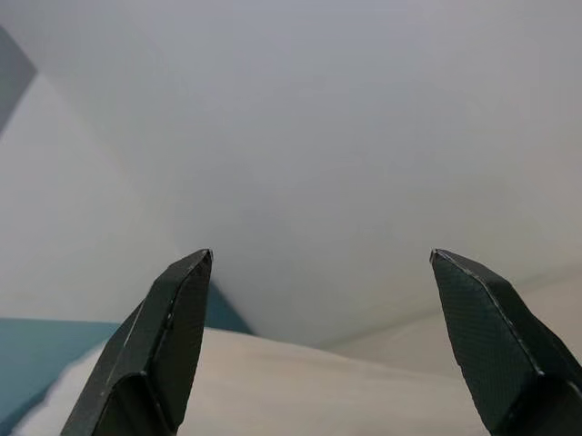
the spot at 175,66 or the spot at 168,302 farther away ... The spot at 175,66.
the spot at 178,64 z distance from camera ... 0.83m.
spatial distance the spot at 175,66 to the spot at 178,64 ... 0.01m.
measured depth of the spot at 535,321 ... 0.07m.
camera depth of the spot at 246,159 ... 0.88m.
